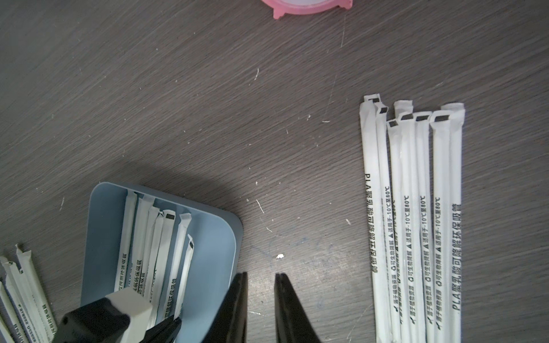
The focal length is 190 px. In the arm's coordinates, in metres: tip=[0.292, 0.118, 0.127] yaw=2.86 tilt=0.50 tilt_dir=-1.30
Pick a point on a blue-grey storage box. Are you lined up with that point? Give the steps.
Blue-grey storage box: at (214, 229)
Where the gripper would land: (298, 218)
Error right in the image ≈ -0.098 m
Error up in the image ≈ -0.020 m
Image right, in the arm's axes = (cos(yaw), sin(yaw)) = (cos(2.86), sin(2.86)) = (-0.961, 0.278)
Image up, in the arm's axes = (-sin(yaw), cos(yaw)) = (-0.278, -0.961)
Move = error right × image right + error up × image up = -0.098 × (-0.961, 0.278) + (-0.020) × (-0.278, -0.961) = (0.100, -0.008) m
Target = tip + move = (0.292, 0.118) + (0.100, -0.008) = (0.392, 0.110) m
Distance to move = √(0.100² + (-0.008)²) = 0.100 m
Lined up (within 0.02 m)? 0.100 ≥ 0.02, so no
